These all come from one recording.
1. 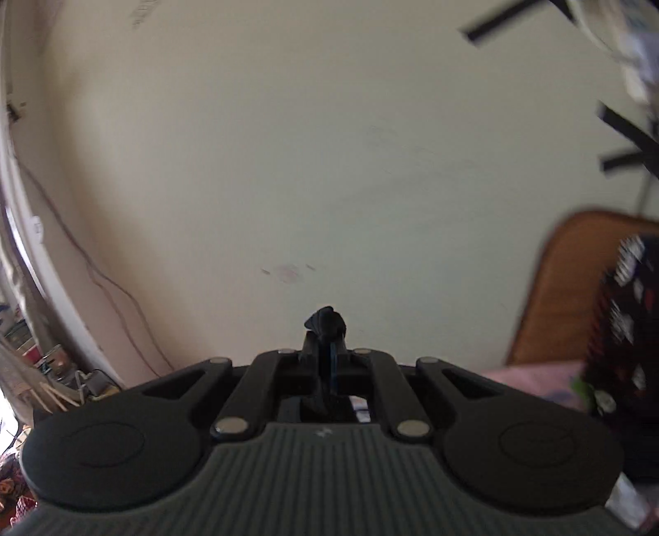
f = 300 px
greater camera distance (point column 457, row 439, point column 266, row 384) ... point column 266, row 384
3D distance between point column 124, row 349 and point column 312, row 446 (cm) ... 86.3
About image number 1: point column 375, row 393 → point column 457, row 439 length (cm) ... 2.7
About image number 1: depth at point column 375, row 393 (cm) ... 7.2
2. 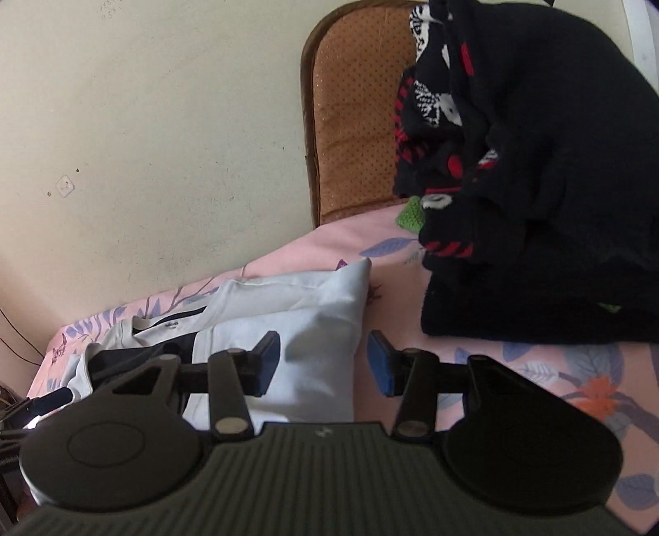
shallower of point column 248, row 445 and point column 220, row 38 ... point column 248, row 445
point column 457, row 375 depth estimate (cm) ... 8.1
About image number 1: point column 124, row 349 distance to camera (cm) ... 68.8
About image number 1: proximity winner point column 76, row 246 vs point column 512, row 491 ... point column 512, row 491
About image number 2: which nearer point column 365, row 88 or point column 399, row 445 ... point column 399, row 445
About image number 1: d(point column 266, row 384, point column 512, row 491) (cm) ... 6.1
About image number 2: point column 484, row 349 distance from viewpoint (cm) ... 14.3
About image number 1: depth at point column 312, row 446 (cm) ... 5.0
